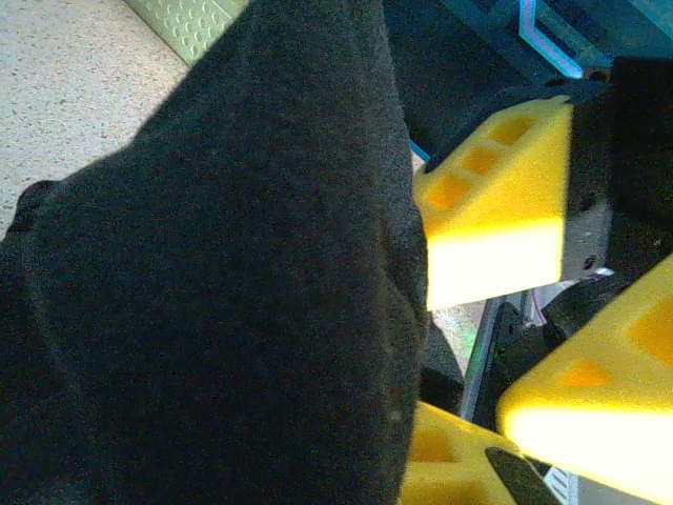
1. depth of the spot at pixel 74,54 relative to the spot at pixel 613,224, how much more
(Unit: inches) Leave out the unit.
9.6
2. Tell me the distance from the viewpoint to the spot at pixel 624,234. (Unit: inches) Leave out the unit.
4.9
3. What's the z-distance of the spot at pixel 562,125 from the camera? (Unit: inches) Leave out the unit.
4.0
4. Estimate depth: the spot at pixel 502,356. (Unit: inches) Leave out the unit.
16.1
5. Between the spot at pixel 624,234 and the spot at pixel 546,271, how far is it? (Unit: inches) Leave out the unit.
1.0
6. Estimate depth: the spot at pixel 530,483. (Unit: inches) Leave out the unit.
2.2
7. Depth of the spot at pixel 546,271 from the viewer? (Unit: inches) Leave out the unit.
5.0
8. What is the true 3D distance from the spot at pixel 502,356 to the spot at pixel 562,125? (Unit: inches) Leave out the unit.
13.9
